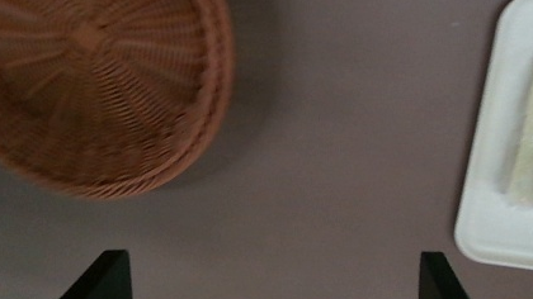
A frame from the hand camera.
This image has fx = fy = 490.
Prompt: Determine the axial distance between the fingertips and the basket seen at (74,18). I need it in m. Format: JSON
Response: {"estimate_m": 0.306}

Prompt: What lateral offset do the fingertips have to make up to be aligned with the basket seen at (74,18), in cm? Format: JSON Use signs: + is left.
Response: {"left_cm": 20.8}

